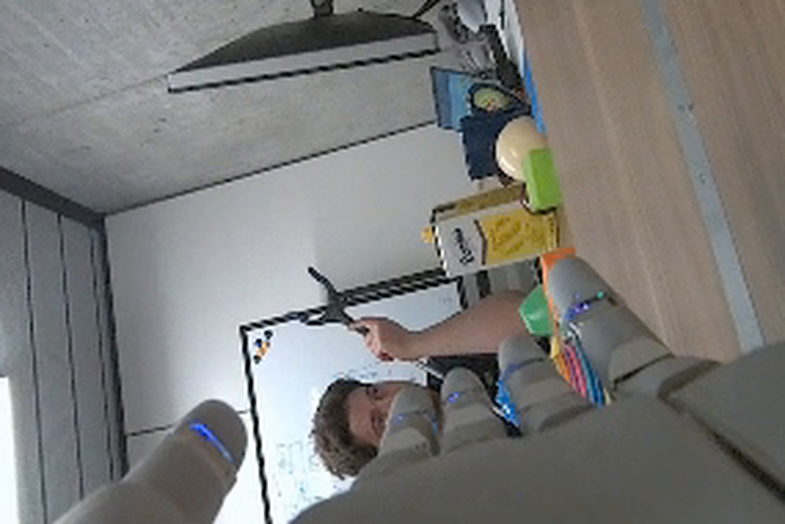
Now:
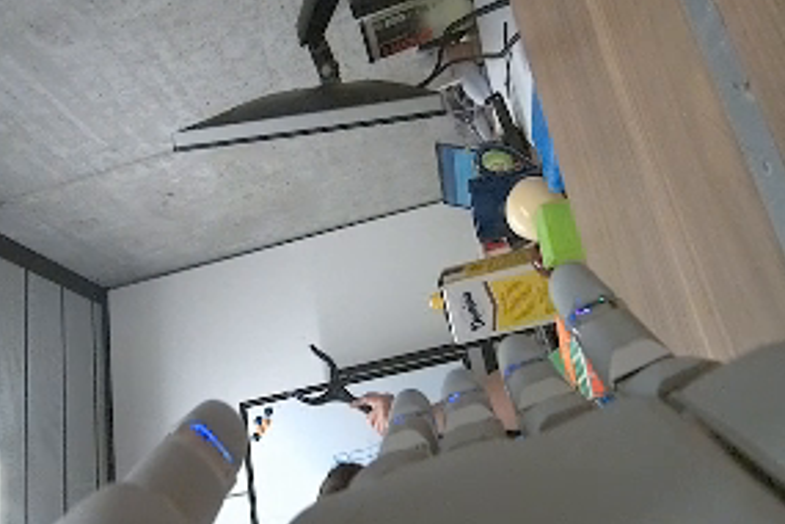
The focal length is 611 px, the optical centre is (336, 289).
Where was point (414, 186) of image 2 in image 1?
[409, 106]
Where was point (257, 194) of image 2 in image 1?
[250, 118]
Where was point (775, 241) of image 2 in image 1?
[708, 243]
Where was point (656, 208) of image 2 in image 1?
[622, 187]
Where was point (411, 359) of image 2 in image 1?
[406, 282]
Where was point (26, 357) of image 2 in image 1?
[28, 286]
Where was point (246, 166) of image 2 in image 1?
[238, 91]
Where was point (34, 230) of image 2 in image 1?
[27, 159]
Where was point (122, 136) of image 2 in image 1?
[111, 63]
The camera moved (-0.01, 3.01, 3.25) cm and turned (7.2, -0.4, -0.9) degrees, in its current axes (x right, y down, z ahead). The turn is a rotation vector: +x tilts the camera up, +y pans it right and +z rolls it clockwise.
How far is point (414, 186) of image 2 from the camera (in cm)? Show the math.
In image 1: (409, 106)
Lens distortion: small, but non-square pixels can throw off triangulation
Depth ≈ 231.1 cm
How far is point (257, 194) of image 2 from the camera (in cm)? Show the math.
In image 1: (250, 118)
Lens distortion: small, but non-square pixels can throw off triangulation
Depth ≈ 218.1 cm
